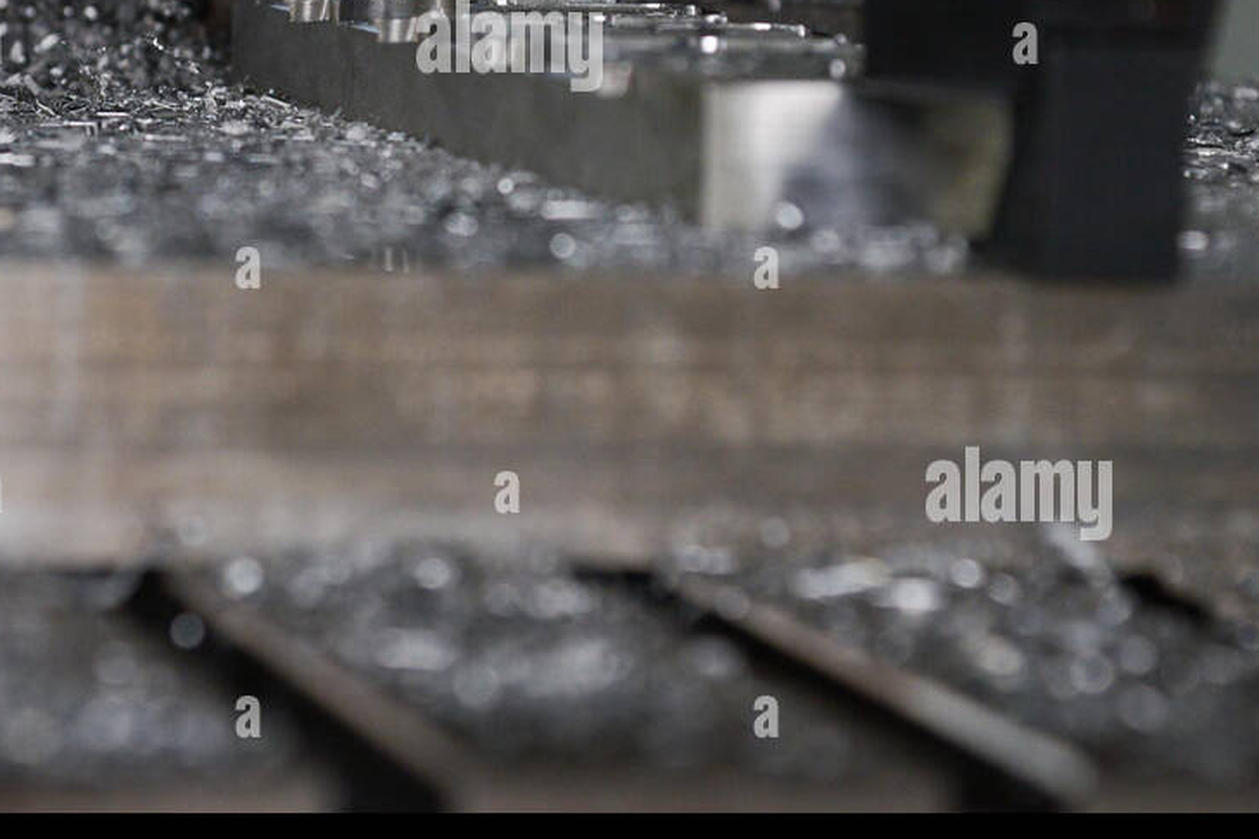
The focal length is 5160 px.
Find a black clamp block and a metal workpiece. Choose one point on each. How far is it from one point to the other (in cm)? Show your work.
Black clamp block: at (1062, 75), depth ≈ 85.1 cm
Metal workpiece: at (629, 99), depth ≈ 95.7 cm
Gap across the image ≈ 6.9 cm
Depth gap = 95.7 − 85.1 = 10.6 cm
Total distance = √(gap across the image² + depth gap²) = √(6.9² + 10.6²) = 12.6 cm
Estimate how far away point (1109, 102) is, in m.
0.854
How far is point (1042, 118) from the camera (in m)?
0.856
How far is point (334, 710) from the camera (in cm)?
73.1
